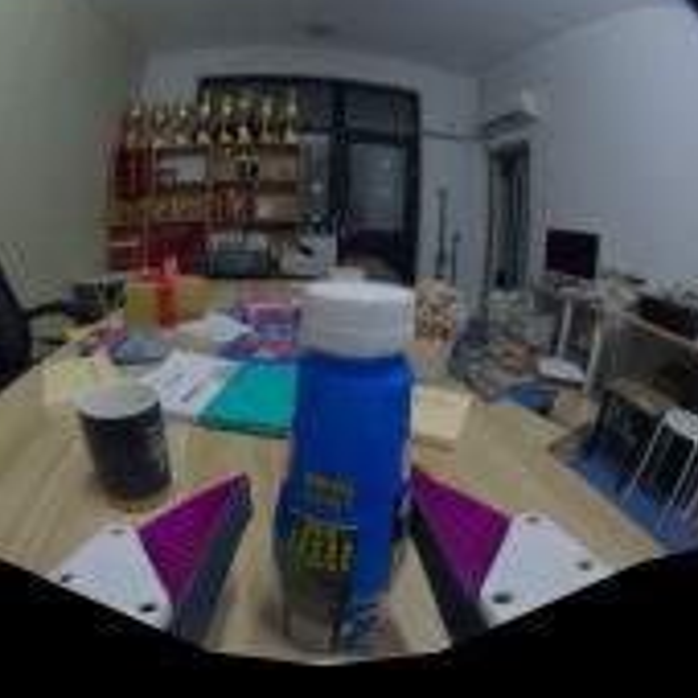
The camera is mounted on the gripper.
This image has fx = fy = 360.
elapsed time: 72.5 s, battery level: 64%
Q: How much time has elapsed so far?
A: The elapsed time is 72.5 seconds.
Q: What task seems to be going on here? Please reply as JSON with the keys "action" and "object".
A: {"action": "grasping or placing", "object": "bottle"}
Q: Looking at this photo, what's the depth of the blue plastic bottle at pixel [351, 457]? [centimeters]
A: 12
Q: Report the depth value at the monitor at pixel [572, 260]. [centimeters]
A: 229
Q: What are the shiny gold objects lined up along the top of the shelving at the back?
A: Trophies
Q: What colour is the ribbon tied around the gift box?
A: Red
